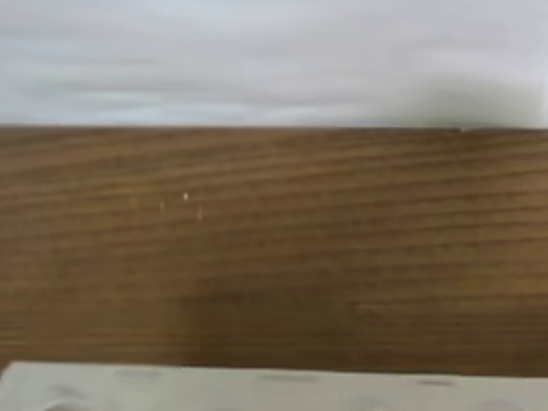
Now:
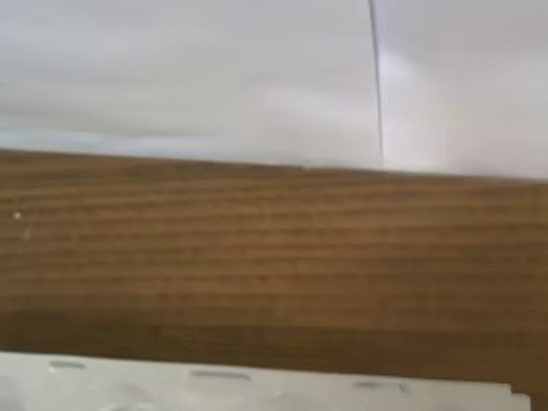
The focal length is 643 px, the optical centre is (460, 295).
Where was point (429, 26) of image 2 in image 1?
out of view
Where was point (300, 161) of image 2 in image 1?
[456, 123]
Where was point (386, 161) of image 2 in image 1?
[543, 119]
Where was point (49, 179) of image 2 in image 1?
[206, 155]
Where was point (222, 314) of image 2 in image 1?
[413, 285]
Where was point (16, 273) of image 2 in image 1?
[199, 254]
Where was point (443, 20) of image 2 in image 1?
out of view
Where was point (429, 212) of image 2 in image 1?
out of view
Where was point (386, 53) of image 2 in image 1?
out of view
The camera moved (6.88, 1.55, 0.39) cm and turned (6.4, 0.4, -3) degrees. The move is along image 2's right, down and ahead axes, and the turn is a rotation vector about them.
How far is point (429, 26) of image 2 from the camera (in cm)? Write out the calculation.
Same point in image 1: out of view, so can't triangulate
Estimated depth ≈ 22.0 cm
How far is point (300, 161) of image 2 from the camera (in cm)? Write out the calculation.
Same point in image 1: (456, 123)
Lens distortion: small
Without the rotation = (456, 123) rotated by (-6.4, -0.4, 3) degrees = (459, 198)
Shift in x = 459 - 300 = 159 px
Pixels from centre = 459 - 460 = -1 px
Depth = (focal length × move right - pixels from centre × move ahead) / shift = (643 × 6.88 - (-1) × 0.39) / 159 = (4423.84 - (-0.39)) / 159 = 4424.23 / 159 = 27.8 cm
